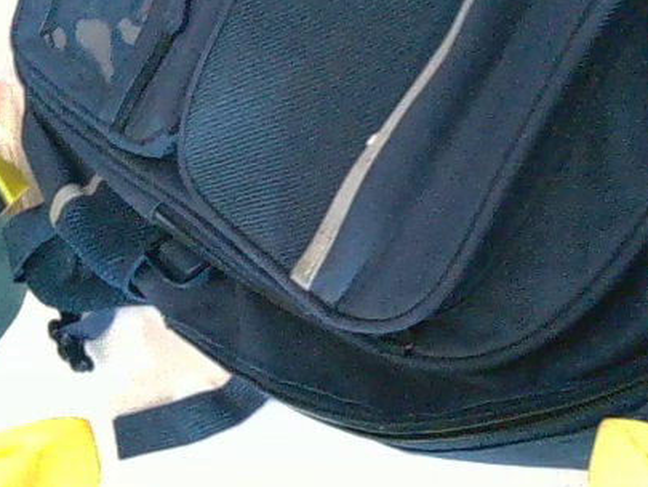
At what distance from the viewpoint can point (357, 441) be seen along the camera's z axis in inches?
11.17

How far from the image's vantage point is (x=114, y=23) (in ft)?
1.087

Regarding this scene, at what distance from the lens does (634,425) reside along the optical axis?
0.086 m

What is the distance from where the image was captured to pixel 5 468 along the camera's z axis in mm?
75

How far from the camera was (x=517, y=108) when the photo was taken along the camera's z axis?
0.574 feet

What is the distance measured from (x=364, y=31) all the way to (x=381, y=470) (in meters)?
0.183

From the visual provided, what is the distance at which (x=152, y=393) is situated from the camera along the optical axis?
14.39 inches

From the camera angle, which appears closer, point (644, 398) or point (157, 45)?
point (644, 398)

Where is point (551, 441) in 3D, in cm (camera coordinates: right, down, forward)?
(6.3, 5.5, 17.4)

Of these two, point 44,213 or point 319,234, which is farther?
point 44,213

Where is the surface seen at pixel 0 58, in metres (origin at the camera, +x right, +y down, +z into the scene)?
(-0.265, -0.152, 0.514)

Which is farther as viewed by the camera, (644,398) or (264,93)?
(264,93)

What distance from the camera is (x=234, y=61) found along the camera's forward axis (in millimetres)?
253

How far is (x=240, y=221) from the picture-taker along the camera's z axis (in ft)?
0.819

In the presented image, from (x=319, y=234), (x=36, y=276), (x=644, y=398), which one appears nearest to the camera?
(x=644, y=398)

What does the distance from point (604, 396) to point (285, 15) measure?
0.174 metres

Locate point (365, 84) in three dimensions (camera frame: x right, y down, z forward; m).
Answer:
(0.015, -0.056, 0.221)

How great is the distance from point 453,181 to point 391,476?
0.145m

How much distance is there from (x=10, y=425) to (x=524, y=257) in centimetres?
40.6

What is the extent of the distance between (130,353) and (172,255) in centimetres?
12.0

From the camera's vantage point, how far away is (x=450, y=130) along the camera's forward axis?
19.1cm

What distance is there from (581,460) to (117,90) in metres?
0.268

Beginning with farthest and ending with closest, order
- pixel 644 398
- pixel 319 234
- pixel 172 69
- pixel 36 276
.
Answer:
1. pixel 36 276
2. pixel 172 69
3. pixel 319 234
4. pixel 644 398
